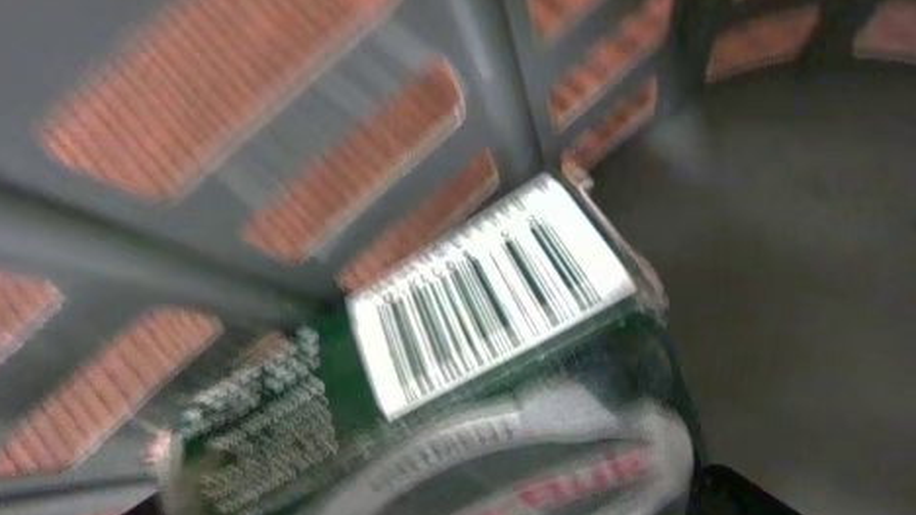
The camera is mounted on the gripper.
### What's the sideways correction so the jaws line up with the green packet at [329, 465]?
Left 1.1 centimeters.

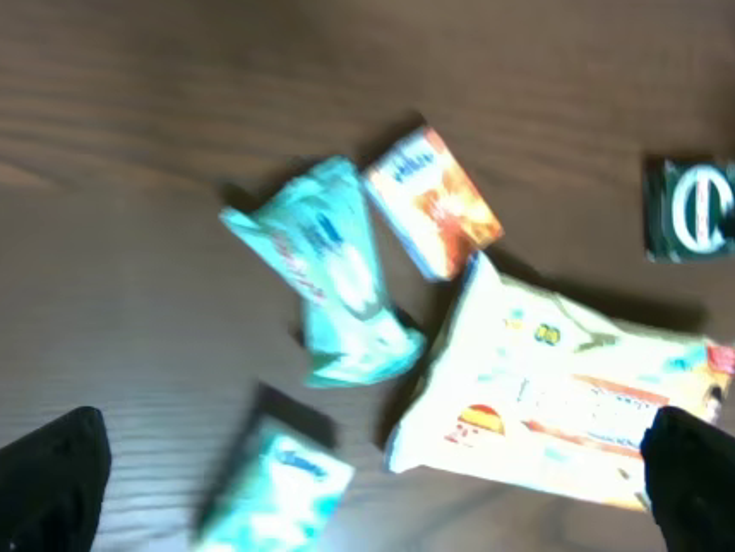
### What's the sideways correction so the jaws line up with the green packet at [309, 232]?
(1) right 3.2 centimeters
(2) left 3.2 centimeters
(2)

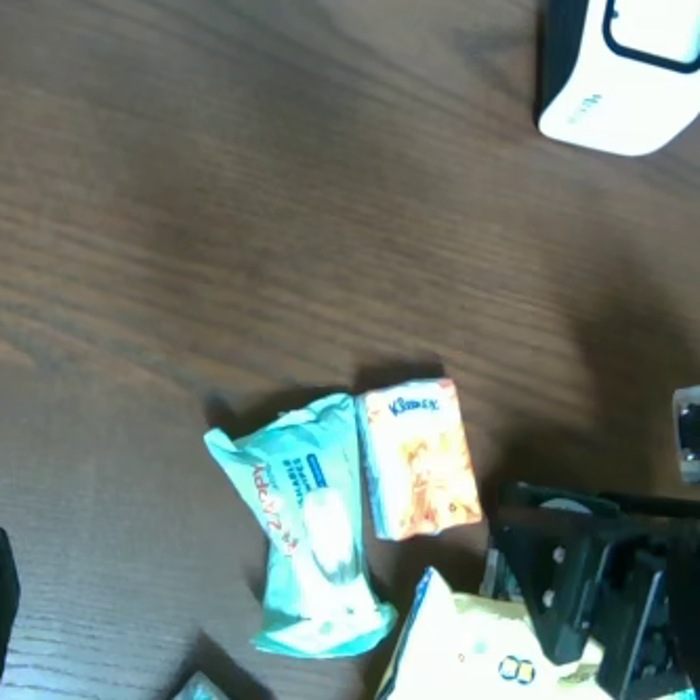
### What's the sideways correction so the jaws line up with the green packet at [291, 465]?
Left 2.0 centimeters.

